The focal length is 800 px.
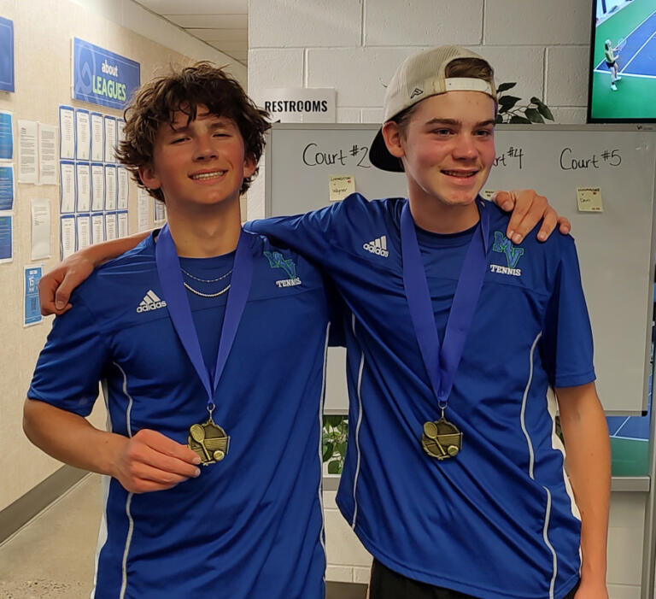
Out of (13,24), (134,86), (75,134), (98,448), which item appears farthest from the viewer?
(134,86)

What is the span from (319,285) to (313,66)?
1744 millimetres

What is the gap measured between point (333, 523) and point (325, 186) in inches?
54.2

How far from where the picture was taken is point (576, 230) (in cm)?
264

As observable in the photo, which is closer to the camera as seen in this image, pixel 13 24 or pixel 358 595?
pixel 358 595

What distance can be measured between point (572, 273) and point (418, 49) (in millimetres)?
1831

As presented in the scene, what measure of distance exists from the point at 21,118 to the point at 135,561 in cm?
303

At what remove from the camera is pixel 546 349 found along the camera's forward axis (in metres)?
1.42

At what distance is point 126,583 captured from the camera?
135cm

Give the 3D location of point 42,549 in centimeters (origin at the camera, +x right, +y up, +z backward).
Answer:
(-135, -118, -378)

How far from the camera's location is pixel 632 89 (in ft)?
9.48

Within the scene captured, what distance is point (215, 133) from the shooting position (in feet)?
4.68

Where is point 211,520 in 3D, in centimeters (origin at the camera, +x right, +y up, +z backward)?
(-19, -36, -132)

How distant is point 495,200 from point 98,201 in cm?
369

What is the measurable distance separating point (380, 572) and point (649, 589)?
5.99 ft

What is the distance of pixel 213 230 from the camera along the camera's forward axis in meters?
1.44

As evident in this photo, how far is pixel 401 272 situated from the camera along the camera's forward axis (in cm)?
142

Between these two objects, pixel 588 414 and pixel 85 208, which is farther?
pixel 85 208

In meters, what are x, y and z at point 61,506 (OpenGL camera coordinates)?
(-1.45, -1.12, -4.34)

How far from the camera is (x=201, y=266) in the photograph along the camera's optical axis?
1.42 m

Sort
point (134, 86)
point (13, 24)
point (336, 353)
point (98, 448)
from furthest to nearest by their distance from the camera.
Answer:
point (134, 86)
point (13, 24)
point (336, 353)
point (98, 448)

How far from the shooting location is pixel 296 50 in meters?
3.01

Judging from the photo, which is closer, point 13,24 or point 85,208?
point 13,24
